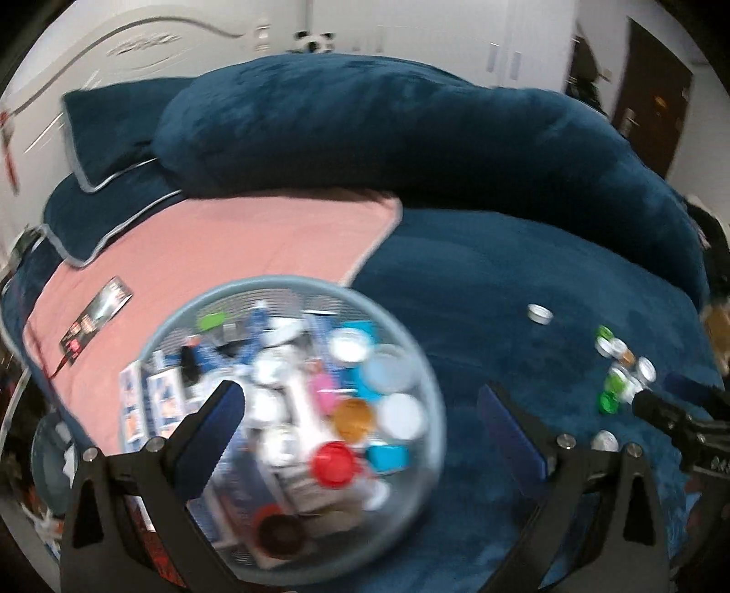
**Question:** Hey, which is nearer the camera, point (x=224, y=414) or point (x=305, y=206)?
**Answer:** Point (x=224, y=414) is closer.

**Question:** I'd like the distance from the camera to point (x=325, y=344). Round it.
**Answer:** About 22 cm from the camera.

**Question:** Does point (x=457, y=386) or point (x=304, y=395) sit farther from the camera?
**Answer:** Point (x=457, y=386) is the farther one.

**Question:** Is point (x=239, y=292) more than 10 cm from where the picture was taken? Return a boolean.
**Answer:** true

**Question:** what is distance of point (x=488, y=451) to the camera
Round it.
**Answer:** Around 22 cm.

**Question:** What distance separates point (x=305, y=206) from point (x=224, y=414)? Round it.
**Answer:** Estimated: 48 cm.

